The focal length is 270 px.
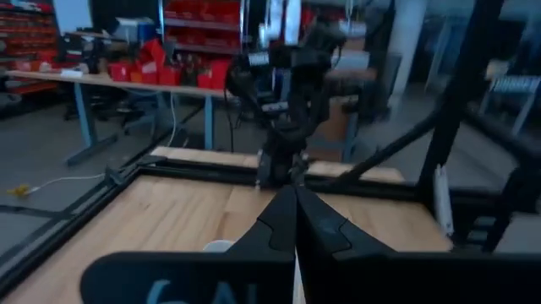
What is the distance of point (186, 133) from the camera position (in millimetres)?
3383

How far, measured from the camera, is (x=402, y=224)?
0.603 meters

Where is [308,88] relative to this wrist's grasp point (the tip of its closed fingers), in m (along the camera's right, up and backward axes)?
(0.053, 0.135, -0.364)

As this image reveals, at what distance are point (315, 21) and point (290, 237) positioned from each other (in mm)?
500

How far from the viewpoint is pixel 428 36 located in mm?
4189

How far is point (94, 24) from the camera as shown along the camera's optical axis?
4612 mm

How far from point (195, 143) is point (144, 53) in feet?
3.612

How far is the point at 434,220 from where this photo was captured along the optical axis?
0.623 m

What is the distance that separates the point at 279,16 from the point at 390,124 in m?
1.929

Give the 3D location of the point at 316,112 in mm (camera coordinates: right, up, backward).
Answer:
(75, 73, -470)

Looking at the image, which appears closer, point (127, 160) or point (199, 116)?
point (127, 160)

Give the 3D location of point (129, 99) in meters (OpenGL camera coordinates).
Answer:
(-1.866, 0.732, -3.556)

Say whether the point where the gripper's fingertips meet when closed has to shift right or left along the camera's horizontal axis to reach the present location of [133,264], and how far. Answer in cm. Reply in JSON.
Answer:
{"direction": "left", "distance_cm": 2.8}

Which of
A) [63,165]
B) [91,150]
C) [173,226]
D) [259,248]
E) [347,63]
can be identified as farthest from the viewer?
[91,150]

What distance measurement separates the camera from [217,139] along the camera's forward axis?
118.31 inches

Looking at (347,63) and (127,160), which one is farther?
(127,160)

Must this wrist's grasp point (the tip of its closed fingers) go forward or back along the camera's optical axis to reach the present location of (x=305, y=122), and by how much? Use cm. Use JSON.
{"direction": "forward", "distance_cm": 36.9}

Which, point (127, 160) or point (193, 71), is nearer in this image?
point (193, 71)

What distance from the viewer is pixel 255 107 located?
510 mm

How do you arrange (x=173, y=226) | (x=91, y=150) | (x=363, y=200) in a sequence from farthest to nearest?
(x=91, y=150) → (x=363, y=200) → (x=173, y=226)

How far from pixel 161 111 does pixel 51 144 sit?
1.225 m

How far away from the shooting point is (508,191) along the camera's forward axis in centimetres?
67.0

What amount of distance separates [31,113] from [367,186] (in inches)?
192.55

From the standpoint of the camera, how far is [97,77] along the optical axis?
2390mm

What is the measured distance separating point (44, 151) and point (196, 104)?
2.172 metres

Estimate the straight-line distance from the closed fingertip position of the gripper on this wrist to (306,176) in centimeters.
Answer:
62.7

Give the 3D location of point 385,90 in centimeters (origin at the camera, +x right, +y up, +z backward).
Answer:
(103.9, 59.6, -252.0)
